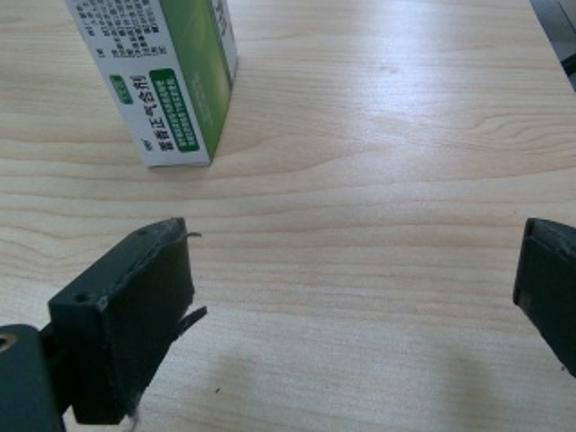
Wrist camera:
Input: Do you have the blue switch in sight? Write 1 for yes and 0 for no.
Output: 0
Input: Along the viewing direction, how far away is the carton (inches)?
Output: ~5.3 in
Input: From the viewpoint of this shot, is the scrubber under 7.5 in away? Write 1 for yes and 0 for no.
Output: I can't find the scrubber in this picture.
